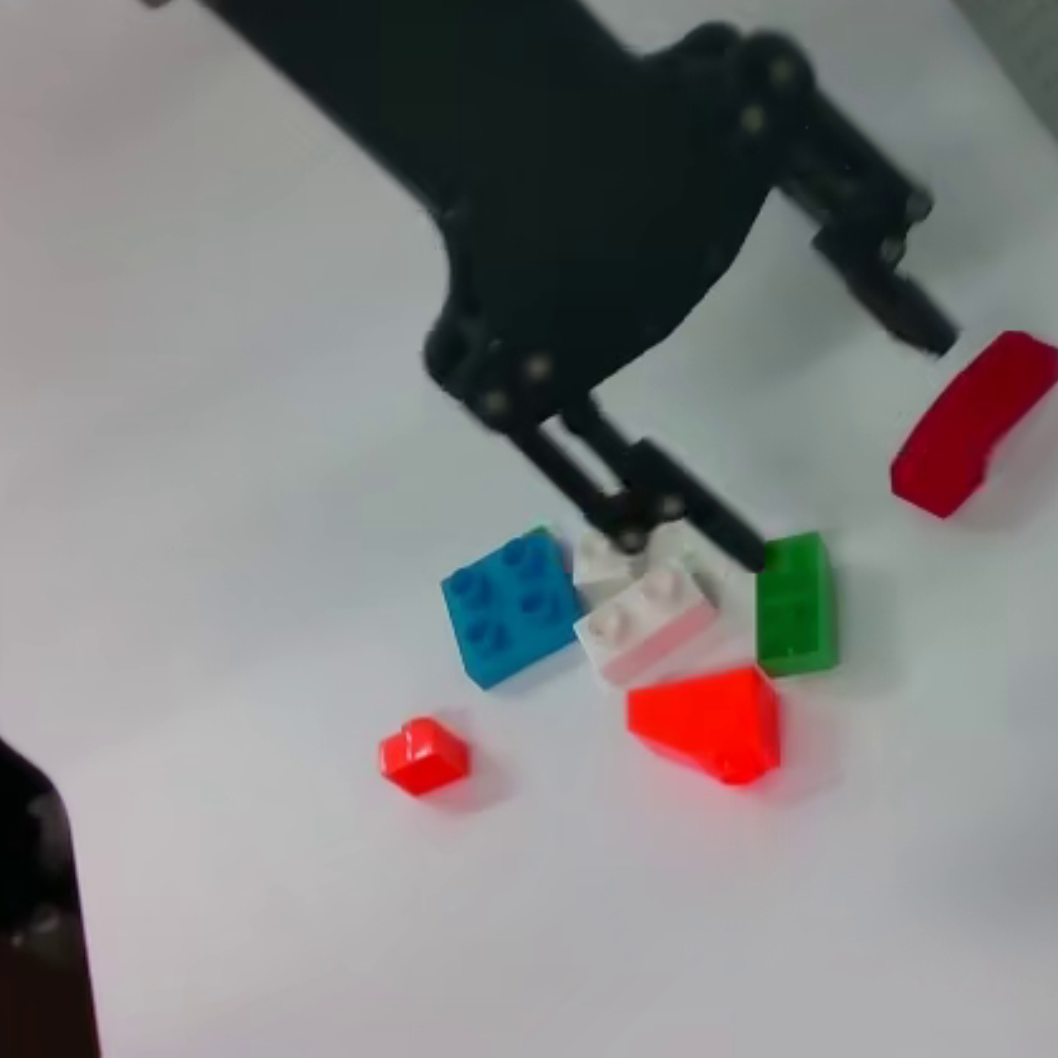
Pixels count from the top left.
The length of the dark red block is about 0.05 m.
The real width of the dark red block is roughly 0.02 m.
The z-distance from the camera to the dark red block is 0.35 m.
